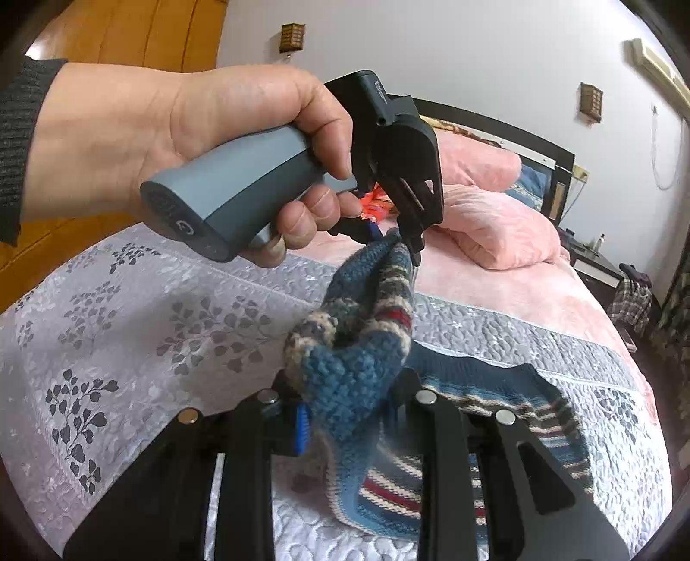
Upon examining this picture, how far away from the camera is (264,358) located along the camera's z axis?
35.3 centimetres

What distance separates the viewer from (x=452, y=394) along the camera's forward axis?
12.75 inches

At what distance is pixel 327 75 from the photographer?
1.34m

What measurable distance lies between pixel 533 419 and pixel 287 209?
1.350 feet

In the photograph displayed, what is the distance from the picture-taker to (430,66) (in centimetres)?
113.5

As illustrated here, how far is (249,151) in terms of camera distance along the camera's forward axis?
0.08 metres

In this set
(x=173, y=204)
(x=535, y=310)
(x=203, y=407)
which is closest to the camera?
(x=173, y=204)

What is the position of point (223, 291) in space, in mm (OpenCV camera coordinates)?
(-230, 12, 471)

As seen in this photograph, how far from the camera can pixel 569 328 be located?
494mm

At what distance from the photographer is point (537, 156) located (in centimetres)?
114.5

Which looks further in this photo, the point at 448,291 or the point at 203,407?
the point at 448,291

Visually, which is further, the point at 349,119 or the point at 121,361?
the point at 121,361

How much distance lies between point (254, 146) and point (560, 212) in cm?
184.9

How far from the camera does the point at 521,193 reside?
115.2 cm

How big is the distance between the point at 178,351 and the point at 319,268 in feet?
1.16

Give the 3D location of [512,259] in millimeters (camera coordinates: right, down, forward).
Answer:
(485, -75, 652)

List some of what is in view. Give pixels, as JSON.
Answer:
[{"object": "wooden wardrobe", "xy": [129, 34]}, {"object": "bedside table", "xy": [594, 258]}, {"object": "knitted garment", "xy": [517, 406]}]

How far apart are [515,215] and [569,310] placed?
0.33 meters
